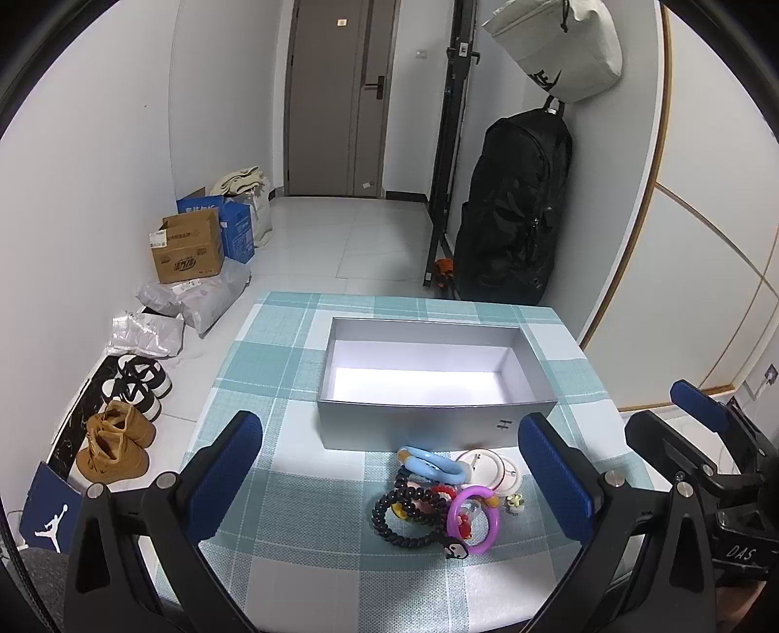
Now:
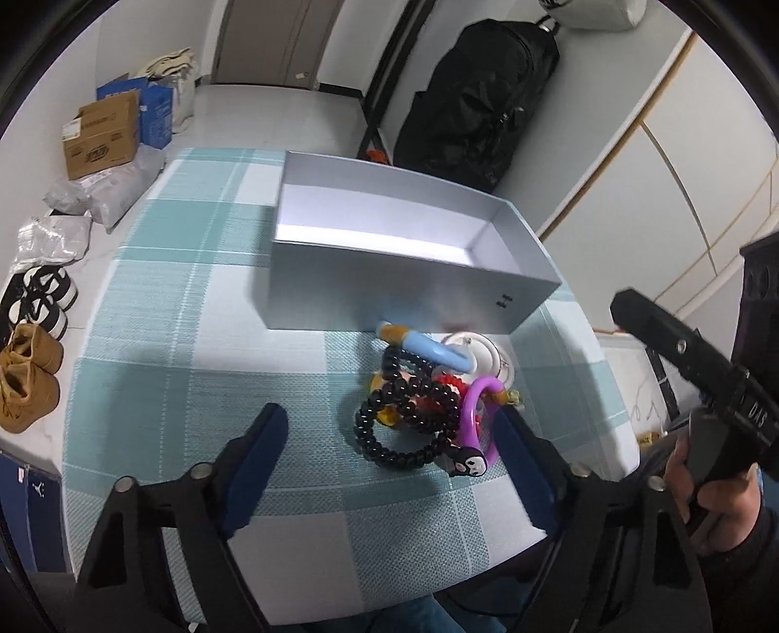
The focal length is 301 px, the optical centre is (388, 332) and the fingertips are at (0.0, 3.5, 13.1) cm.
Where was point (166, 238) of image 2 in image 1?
[253, 375]
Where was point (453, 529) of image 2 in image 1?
[441, 596]
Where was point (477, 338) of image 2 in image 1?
[486, 453]
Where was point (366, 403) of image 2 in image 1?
[378, 503]
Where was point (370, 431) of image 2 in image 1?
[383, 520]
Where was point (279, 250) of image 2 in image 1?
[326, 404]
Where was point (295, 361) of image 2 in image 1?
[343, 471]
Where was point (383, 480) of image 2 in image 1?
[392, 555]
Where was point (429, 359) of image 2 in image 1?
[424, 476]
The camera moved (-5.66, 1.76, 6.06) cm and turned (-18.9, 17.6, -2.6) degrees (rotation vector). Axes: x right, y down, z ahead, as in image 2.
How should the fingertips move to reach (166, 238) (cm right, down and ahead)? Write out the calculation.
In image 1: (253, 375)
Lens distortion: too large to triangulate
Estimated depth ≈ 16.2 cm
Right of the camera ≈ -15.7 cm
Down from the camera ≈ -6.6 cm
Offset = (right, down, depth) - fingertips = (-15.7, -6.6, 16.2) - (0.0, 3.5, 13.1) = (-15.7, -10.1, 3.1) cm
Between the fingers? no
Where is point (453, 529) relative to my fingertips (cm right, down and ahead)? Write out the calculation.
In image 1: (441, 596)
Lens distortion: large, but it has little effect on this depth
Without the rotation = (441, 596) rotated by (18.9, -17.6, 2.6) degrees = (338, 455)
Parallax in x = 338 - 453 = -115 px
Pixels from centre = 338 - 388 = -50 px
Depth = (focal length · move right - pixels from centre · move ahead) / parallax = (301 · (-5.66) - (-50) · 6.06) / (-115) = (-1703.66 - (-303)) / (-115) = -1400.66 / (-115) = 12.2 cm
Right of the camera ≈ 3.2 cm
Down from the camera ≈ 9.7 cm
Offset = (right, down, depth) - fingertips = (3.2, 9.7, 12.2) - (0.0, 3.5, 13.1) = (3.2, 6.2, -0.9) cm
Between the fingers? no
